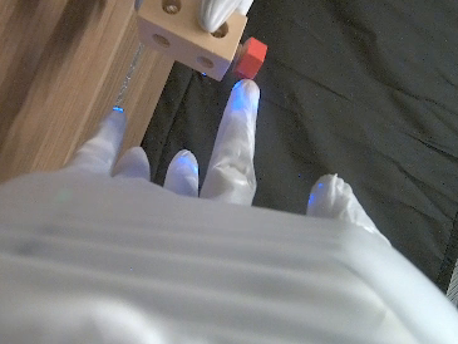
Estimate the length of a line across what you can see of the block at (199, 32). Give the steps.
Physical size ≈ 5.9 cm
Edge pixels: (143, 3), (235, 51)
Size in the image = √((235 - 143)² + (51 - 3)²) = 104 px
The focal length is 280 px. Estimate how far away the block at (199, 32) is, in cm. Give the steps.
Distance from the camera = focal length · physical size / size in the image = 280 · 5.9 / 104 = 15.9 cm
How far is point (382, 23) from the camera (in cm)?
71.8
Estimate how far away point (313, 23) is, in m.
0.706
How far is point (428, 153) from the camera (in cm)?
70.1
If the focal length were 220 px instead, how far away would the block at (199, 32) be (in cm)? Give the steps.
Distance from the camera = focal length · physical size / size in the image = 220 · 5.9 / 104 = 12.5 cm
